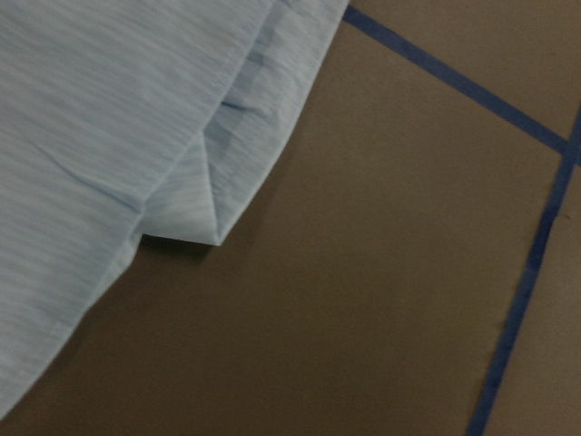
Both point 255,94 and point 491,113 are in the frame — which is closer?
point 255,94

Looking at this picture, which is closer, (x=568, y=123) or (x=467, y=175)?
(x=467, y=175)

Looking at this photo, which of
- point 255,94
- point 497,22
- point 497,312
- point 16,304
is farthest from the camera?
point 497,22

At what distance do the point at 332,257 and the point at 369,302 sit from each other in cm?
2.8

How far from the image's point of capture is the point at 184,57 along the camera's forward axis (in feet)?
0.640

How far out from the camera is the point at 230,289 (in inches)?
7.42

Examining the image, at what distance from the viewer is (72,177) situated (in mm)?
176

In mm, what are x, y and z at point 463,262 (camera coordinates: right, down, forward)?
(90, 24, 221)

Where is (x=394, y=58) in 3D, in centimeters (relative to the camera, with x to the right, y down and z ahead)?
(5.5, -8.5, 22.7)

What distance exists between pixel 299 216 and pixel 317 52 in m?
0.085

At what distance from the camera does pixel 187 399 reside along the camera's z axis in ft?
0.583

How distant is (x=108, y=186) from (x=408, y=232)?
0.144m

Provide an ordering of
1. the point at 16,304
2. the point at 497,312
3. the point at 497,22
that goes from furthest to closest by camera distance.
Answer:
the point at 497,22 > the point at 497,312 > the point at 16,304

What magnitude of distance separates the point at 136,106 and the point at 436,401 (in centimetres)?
19.9

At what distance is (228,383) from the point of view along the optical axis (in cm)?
18.3

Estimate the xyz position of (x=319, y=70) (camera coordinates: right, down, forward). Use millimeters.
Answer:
(14, -75, 214)

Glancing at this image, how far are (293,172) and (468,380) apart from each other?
0.451 ft

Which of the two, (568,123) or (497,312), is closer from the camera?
(497,312)

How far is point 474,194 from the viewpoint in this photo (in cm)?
22.8

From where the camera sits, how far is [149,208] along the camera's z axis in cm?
17.9

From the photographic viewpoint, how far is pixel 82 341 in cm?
17.0

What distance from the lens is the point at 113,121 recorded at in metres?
0.183

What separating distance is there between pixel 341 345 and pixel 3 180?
6.37 inches
